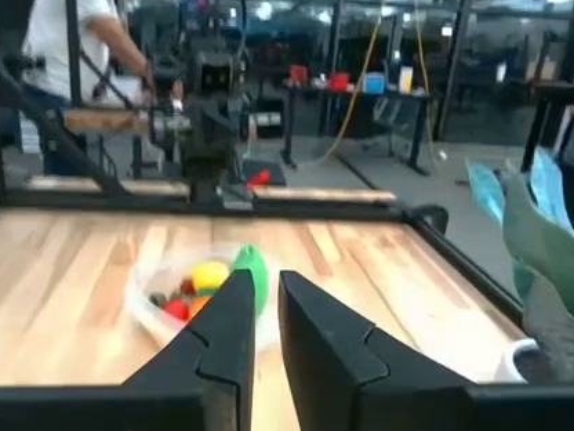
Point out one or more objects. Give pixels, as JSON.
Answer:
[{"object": "tupperware", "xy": [156, 297]}]

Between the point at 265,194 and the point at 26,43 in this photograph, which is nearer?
the point at 265,194

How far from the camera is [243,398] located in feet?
0.218

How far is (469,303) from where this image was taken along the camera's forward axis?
23.15 inches

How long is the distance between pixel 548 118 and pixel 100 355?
4.016 metres

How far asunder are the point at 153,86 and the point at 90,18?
1.288 feet

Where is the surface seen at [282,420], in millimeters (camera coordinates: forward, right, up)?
(369, -5, -167)

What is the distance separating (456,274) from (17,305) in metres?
0.567

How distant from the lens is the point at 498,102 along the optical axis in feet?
15.277

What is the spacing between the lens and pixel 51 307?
1.545ft

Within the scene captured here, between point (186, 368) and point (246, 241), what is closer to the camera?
point (186, 368)

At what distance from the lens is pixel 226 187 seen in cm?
79.9

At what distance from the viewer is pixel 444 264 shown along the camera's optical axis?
0.688 meters

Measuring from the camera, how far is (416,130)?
4603 mm

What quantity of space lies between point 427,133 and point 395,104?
18.76 inches

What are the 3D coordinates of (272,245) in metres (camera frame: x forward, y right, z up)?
(0.692, -0.024, -0.045)

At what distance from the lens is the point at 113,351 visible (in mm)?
417

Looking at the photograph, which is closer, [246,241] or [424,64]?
[246,241]
